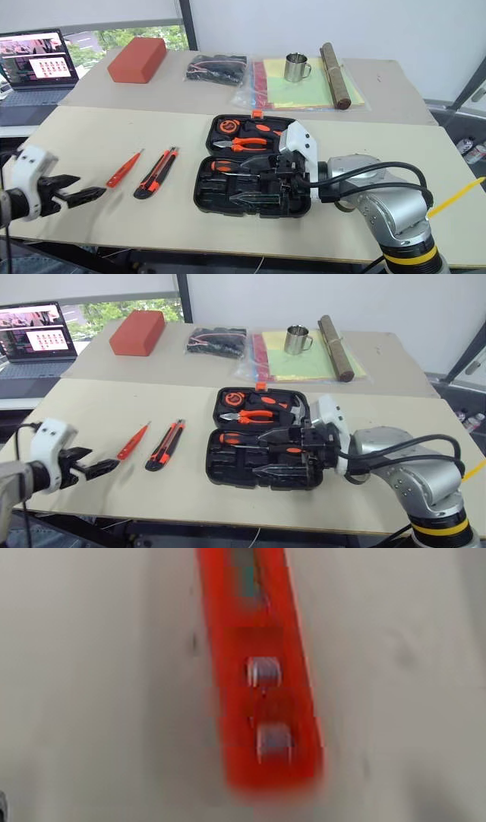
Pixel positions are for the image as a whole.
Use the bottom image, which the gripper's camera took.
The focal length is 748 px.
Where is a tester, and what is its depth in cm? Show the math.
Position in the image: (240, 610)
Edge pixels: (200, 580), (289, 569)
Span in pixels = √((289 - 200)² + (580 - 569)²) = 90 px
Actual span ≈ 1.6 cm
Distance from the camera = focal length × actual span / span in pixels = 748 × 1.6 / 90 = 13.3 cm
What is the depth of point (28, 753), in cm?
13.3
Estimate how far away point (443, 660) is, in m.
0.14
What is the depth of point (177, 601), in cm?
14.1
